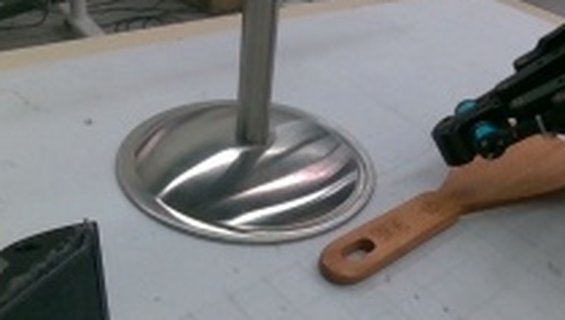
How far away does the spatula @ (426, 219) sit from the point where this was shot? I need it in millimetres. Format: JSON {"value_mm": 303}
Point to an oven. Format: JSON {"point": null}
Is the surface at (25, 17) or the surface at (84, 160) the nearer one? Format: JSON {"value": "surface at (84, 160)"}
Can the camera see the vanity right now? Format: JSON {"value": false}
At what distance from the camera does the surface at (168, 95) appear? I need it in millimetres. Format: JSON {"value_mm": 412}
